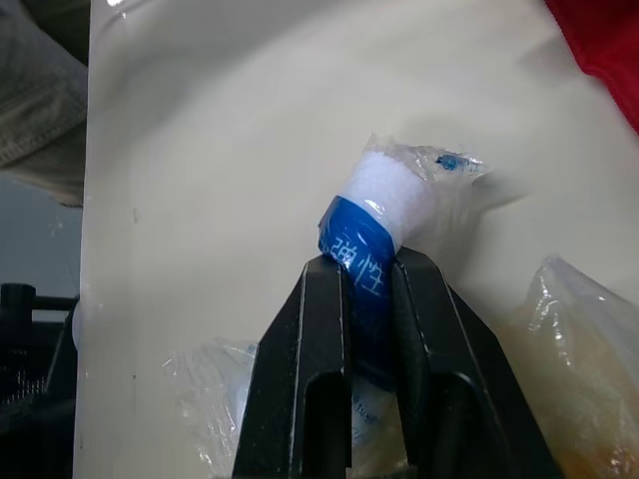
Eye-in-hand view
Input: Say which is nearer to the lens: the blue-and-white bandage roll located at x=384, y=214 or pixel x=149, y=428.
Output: blue-and-white bandage roll located at x=384, y=214
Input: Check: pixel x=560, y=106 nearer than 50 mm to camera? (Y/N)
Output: N
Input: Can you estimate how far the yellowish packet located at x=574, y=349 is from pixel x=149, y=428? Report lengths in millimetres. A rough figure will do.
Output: 120
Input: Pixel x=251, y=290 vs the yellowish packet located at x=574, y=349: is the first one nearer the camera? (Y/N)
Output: N
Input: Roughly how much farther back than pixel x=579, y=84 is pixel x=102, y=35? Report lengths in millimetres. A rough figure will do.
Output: 120
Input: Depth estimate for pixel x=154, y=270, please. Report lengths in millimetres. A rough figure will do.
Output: 146
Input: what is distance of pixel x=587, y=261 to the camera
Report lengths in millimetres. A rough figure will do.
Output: 87
